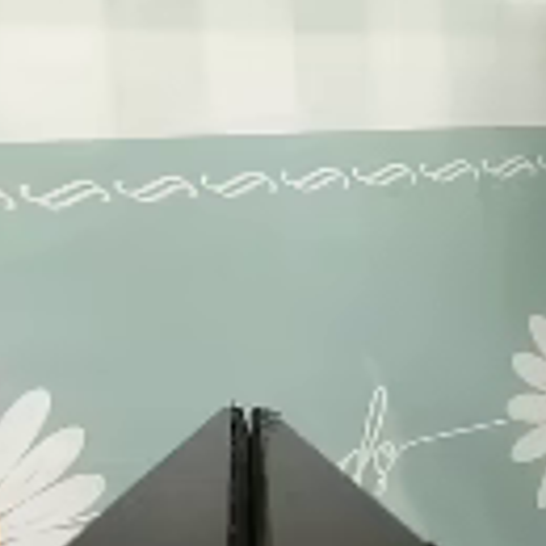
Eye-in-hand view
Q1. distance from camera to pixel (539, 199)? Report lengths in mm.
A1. roughly 467 millimetres

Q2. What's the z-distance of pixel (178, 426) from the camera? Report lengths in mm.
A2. roughly 374 millimetres

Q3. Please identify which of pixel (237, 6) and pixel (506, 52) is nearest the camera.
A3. pixel (237, 6)

